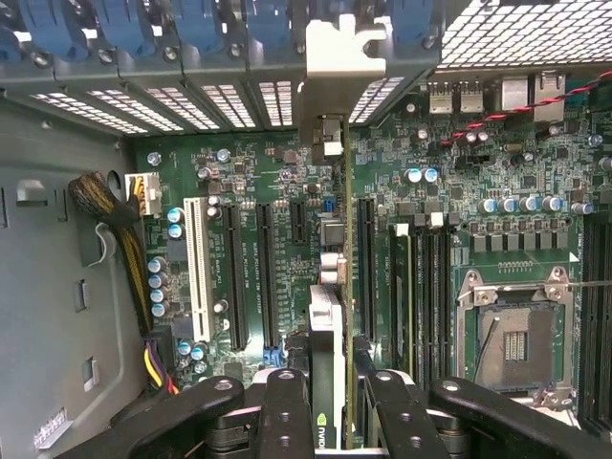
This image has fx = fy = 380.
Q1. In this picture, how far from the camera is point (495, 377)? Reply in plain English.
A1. Point (495, 377) lies at roughly 24.1 cm from the camera.

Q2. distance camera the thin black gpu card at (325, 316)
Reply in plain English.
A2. The range from the camera to the thin black gpu card at (325, 316) is 13.6 cm.

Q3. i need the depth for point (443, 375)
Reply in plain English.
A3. The depth of point (443, 375) is 24.1 cm.

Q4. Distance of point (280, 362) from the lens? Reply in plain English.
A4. The camera is separated from point (280, 362) by 23.3 cm.

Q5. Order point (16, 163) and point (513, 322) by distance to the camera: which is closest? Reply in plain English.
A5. Of point (16, 163) and point (513, 322), the camera is closer to point (16, 163).

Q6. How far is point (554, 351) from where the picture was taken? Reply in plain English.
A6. The picture puts point (554, 351) at a depth of 24.2 cm.

